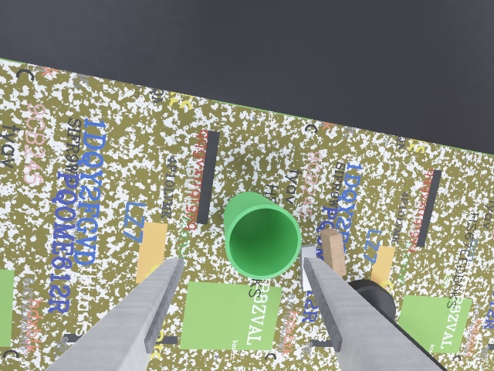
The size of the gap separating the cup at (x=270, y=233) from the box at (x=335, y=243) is 67 millimeters.
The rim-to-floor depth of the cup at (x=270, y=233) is 85 millimeters.
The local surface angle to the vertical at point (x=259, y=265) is 1°.
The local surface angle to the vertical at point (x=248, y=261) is 2°.
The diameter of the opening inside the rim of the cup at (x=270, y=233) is 61 millimeters.
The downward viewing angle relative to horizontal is 79°.
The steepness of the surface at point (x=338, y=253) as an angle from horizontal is 0°.
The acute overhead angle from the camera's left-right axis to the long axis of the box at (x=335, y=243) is 80°.
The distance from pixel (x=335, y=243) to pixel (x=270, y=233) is 83 millimeters.
